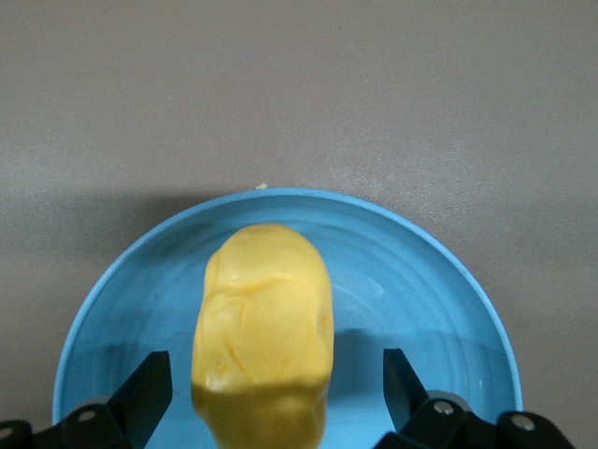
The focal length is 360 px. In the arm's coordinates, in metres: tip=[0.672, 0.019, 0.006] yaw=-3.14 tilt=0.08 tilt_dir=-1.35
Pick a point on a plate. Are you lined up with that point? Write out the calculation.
Plate: pixel (405, 295)
Spot straight below the gripper: (277, 357)
Error right in the picture ≈ 0.058 m
Error up in the picture ≈ 0.028 m
Picture right, in the arm's axes = (cos(yaw), sin(yaw)) = (cos(-3.14), sin(-3.14)) = (-1.000, -0.002)
Picture up, in the arm's axes = (-sin(yaw), cos(yaw)) = (0.002, -1.000)
Move = error right · picture right + error up · picture up = 0.058 · (-1.000, -0.002) + 0.028 · (0.002, -1.000) = (-0.058, -0.028) m
Goal = tip + move = (0.672, 0.019) + (-0.058, -0.028) = (0.614, -0.009) m
Distance to move = √((-0.058)² + (-0.028)²) = 0.064 m
Lined up (within 0.02 m)? 0.064 ≥ 0.02, so no
